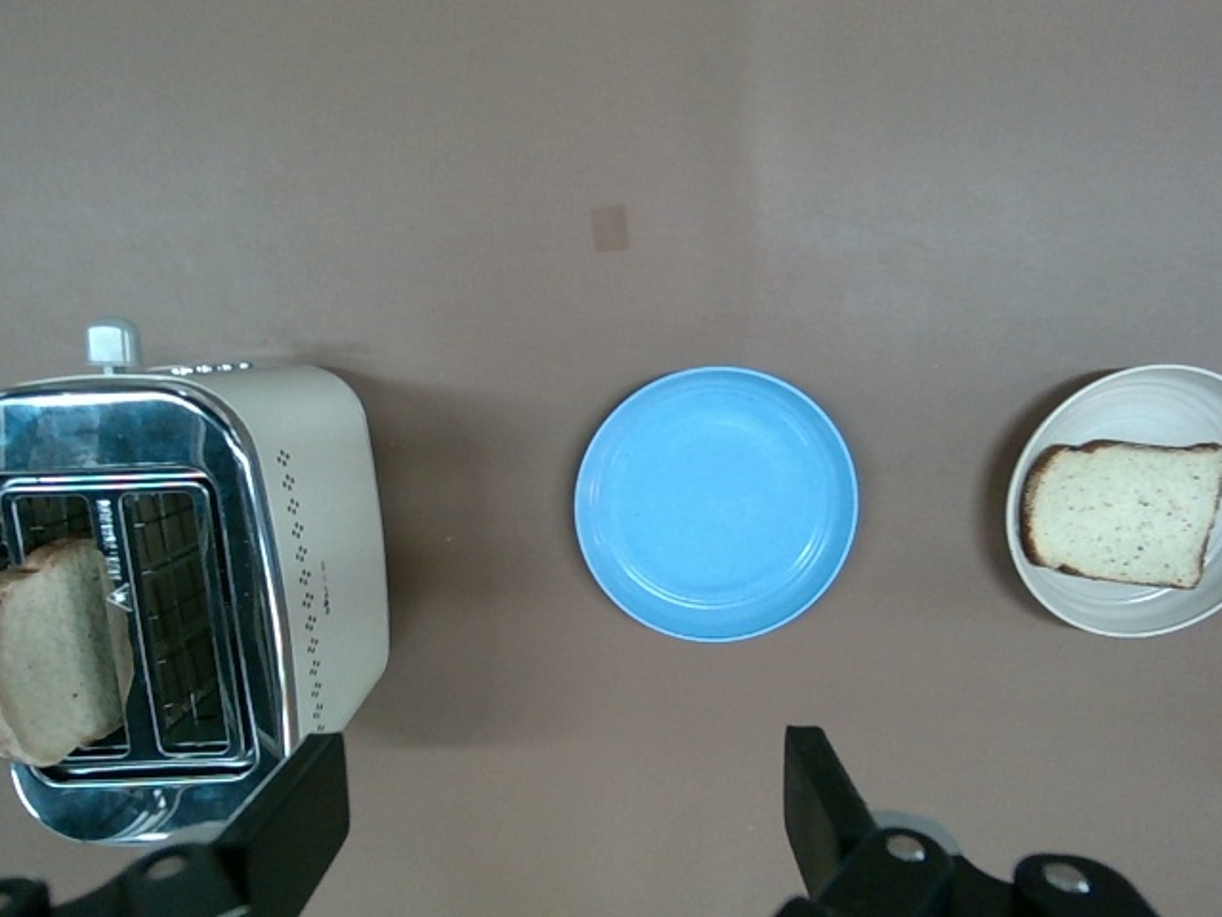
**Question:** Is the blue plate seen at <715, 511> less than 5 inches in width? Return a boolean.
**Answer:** False

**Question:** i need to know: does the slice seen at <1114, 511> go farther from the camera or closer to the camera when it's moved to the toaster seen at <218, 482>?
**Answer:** Closer

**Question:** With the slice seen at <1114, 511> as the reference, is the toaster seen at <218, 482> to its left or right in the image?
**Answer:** Left

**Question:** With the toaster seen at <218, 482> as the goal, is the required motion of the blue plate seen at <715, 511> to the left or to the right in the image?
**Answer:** Left

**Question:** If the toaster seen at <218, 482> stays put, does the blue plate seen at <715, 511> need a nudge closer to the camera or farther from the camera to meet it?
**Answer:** Closer

